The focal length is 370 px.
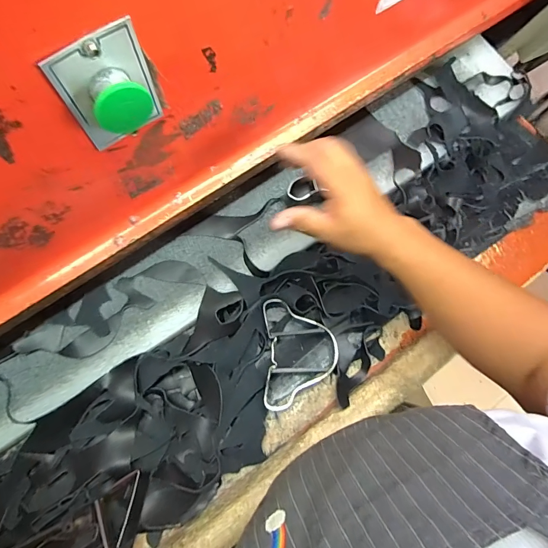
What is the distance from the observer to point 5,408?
1.379ft

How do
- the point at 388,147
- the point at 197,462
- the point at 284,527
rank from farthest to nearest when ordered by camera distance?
the point at 388,147, the point at 197,462, the point at 284,527

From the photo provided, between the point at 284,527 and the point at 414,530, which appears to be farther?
the point at 284,527

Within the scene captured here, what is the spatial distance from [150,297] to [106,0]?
32.5cm

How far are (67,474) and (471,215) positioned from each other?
0.632m

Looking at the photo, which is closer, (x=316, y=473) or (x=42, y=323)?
(x=316, y=473)

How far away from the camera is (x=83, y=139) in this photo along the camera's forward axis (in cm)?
27.8

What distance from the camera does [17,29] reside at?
0.191 meters

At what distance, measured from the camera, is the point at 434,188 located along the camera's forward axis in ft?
1.810

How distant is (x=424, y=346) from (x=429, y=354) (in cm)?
1.4

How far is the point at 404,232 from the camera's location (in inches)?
14.38

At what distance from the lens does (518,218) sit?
1.789ft

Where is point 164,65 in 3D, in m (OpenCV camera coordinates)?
(-0.080, -0.151, 0.268)

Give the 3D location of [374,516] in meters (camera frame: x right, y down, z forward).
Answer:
(0.061, 0.146, 0.221)

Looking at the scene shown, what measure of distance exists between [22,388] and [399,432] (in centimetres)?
41.9

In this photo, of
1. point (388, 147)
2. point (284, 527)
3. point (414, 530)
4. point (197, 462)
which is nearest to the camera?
point (414, 530)

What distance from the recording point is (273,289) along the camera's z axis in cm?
49.1

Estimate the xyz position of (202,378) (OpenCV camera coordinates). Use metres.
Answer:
(-0.091, 0.133, 0.466)

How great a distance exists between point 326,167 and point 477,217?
0.312m

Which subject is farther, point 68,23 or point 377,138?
point 377,138

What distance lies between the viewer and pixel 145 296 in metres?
0.466

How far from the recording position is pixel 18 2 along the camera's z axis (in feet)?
0.599

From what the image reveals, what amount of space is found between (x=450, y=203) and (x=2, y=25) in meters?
0.505
